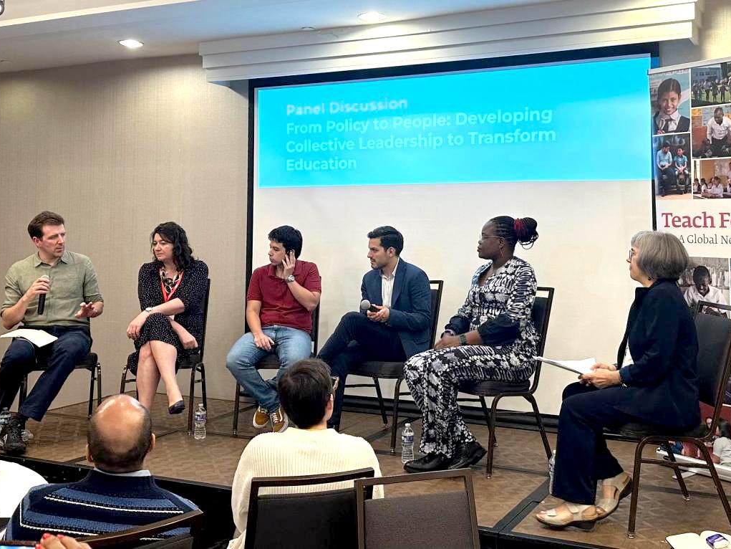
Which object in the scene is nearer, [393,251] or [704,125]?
[704,125]

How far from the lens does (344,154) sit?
5.36 metres

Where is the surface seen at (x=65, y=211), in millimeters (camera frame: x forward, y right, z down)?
(6275, -2354, -497)

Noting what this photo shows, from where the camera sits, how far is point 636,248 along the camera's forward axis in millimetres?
3166

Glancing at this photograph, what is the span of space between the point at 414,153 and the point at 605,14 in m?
1.41

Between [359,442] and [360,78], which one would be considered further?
[360,78]

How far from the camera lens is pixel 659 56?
177 inches

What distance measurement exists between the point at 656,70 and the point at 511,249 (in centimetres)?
111

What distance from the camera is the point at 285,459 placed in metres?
2.19

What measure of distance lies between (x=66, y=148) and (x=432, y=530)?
5.21 meters

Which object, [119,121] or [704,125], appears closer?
[704,125]

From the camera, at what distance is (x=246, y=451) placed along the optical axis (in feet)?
7.36

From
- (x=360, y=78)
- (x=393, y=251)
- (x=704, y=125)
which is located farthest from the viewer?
(x=360, y=78)

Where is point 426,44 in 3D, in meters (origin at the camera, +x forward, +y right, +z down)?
(4.85, 0.37, -1.39)

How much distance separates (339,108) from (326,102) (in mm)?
115

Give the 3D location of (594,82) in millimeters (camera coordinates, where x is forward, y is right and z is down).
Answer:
(4699, 1336, -1121)

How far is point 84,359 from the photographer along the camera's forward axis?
4.59 metres

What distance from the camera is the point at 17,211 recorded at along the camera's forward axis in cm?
646

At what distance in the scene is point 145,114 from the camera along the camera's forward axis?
5998 millimetres

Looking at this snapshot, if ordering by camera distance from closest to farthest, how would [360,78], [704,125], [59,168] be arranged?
[704,125] → [360,78] → [59,168]

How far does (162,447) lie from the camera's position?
4.41 meters

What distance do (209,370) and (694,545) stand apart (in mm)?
3851

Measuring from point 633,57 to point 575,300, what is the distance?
4.67 feet
